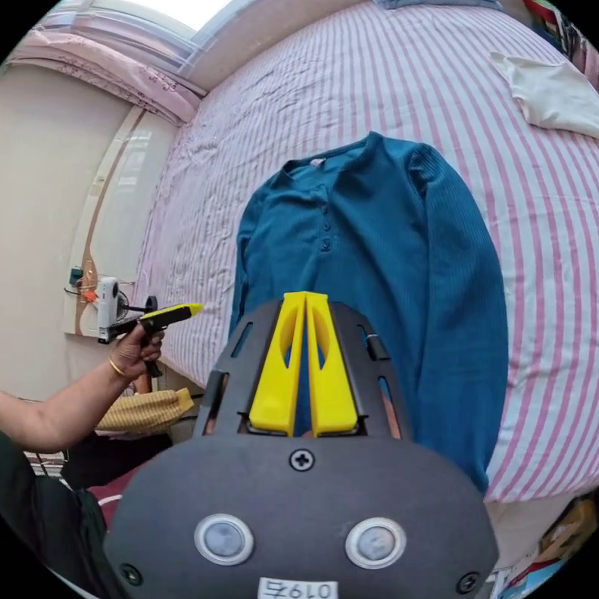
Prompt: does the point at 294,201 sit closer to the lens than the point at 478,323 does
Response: no

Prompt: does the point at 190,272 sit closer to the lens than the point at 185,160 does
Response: yes

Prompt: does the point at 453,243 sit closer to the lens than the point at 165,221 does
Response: yes

